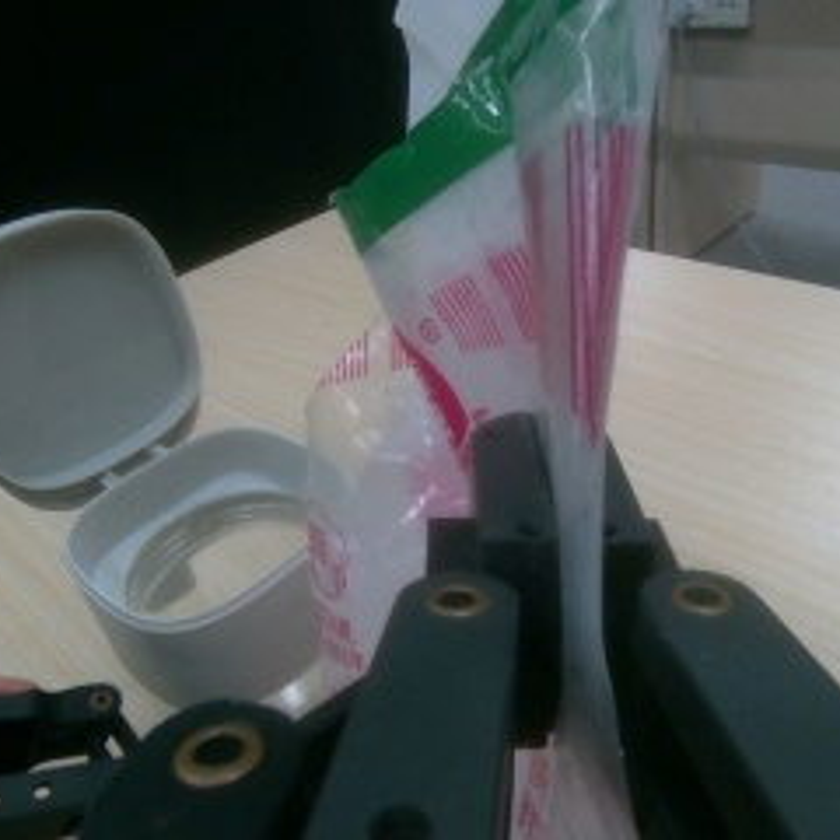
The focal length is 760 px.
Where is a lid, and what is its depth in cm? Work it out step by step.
Position in the image: (47, 330)
Endpoints: (4, 228), (105, 470)
Size in the image = √((105 - 4)² + (470 - 228)²) = 262 px
Physical size ≈ 7.5 cm
Distance from the camera = focal length × physical size / size in the image = 760 × 7.5 / 262 = 21.8 cm
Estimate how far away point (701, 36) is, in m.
1.57
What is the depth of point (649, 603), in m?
0.07
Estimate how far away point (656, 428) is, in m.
0.39
